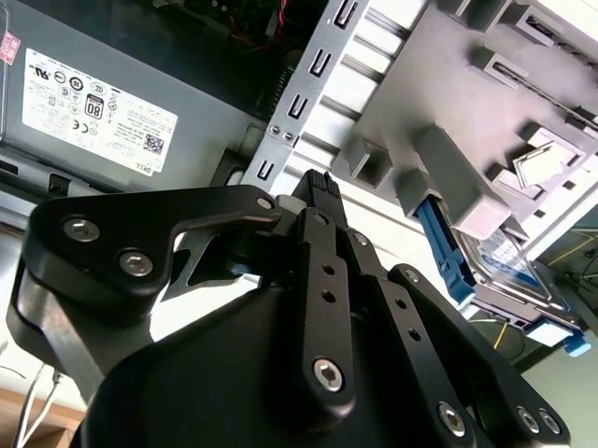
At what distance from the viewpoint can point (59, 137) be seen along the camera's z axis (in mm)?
203

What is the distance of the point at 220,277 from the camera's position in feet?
0.355

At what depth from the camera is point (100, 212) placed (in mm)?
80

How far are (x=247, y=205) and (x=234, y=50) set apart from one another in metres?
0.221

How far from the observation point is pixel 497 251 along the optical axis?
1.024ft

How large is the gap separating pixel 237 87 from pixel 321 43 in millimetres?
77

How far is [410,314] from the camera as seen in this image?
94 mm

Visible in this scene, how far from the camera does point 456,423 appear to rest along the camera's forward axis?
0.066 m

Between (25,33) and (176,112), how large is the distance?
0.076m

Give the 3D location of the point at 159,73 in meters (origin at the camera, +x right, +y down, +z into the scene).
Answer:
(-0.069, -0.074, 0.183)

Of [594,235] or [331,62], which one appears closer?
[331,62]

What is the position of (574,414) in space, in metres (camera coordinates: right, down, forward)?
(1.155, 0.807, 1.531)

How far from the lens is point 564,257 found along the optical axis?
1.426 metres

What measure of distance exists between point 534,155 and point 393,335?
0.343 metres

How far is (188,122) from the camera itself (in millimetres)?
196

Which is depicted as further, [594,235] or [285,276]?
[594,235]

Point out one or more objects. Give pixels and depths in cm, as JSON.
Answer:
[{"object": "disk", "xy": [501, 267], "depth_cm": 29.0}, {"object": "grey holder", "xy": [458, 179], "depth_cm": 26.6}]

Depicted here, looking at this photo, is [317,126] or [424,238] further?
[424,238]
